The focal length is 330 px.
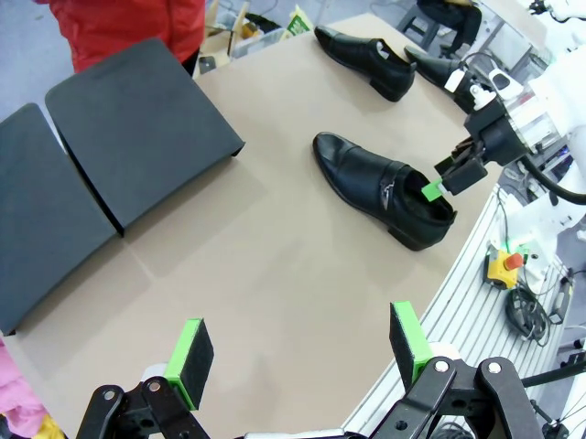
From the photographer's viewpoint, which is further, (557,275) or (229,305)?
(557,275)

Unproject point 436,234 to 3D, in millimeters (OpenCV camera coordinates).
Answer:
(225, 16, 495)

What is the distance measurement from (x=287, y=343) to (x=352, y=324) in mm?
104

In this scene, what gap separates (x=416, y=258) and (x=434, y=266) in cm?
4.1

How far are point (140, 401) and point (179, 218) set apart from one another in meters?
0.406

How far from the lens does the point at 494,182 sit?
27.39 inches

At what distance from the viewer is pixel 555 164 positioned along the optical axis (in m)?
2.008

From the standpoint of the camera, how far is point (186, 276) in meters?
0.439

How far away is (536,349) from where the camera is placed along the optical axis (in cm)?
69.7

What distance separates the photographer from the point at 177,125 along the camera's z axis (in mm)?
442

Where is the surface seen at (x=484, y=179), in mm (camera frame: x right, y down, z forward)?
(447, -106, 689)

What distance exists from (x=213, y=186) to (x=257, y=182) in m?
0.071

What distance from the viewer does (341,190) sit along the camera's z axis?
548 millimetres

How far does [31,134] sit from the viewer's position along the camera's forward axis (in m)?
0.342

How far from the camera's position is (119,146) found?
1.309ft

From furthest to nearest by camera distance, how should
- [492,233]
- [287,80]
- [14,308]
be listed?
[492,233], [287,80], [14,308]

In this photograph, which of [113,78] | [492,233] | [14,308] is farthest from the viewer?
[492,233]

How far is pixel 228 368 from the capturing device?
0.403 meters

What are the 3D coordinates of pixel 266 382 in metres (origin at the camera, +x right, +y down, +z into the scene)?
(-0.037, 0.210, 0.407)

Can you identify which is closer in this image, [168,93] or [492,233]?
[168,93]

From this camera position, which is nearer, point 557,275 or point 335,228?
point 335,228

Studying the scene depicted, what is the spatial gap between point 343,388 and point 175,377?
0.393 metres

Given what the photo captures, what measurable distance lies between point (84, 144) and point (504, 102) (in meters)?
0.567
